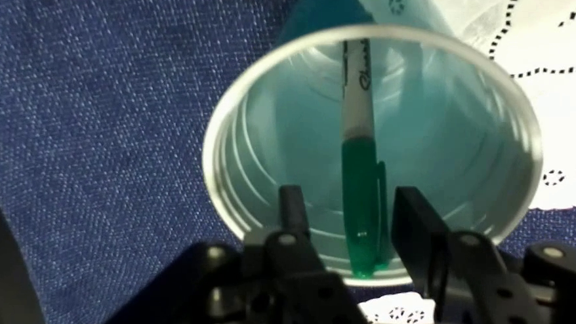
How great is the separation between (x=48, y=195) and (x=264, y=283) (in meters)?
0.255

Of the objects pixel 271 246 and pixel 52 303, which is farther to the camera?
pixel 52 303

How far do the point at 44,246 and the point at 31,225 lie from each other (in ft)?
0.065

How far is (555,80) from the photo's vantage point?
0.247 meters

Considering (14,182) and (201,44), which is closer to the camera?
(201,44)

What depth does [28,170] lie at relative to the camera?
1.003 ft

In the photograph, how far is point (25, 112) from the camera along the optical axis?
281 millimetres

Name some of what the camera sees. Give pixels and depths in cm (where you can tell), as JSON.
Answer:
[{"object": "green marker", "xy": [360, 204], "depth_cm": 17.2}, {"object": "light blue cup", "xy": [445, 125]}]

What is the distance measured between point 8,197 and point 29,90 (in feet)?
0.299

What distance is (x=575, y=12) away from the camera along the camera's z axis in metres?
0.228

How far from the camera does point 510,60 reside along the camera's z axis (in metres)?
0.243

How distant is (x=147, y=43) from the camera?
25.2 centimetres

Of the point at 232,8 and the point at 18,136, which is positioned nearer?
the point at 232,8

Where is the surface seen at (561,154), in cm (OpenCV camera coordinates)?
(14.7, -0.4, 26.9)

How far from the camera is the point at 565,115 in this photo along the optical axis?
0.257 metres

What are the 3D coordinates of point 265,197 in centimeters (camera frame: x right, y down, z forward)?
(-0.9, 1.4, 18.9)

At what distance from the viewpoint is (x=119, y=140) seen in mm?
287

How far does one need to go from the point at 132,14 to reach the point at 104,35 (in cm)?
2.1
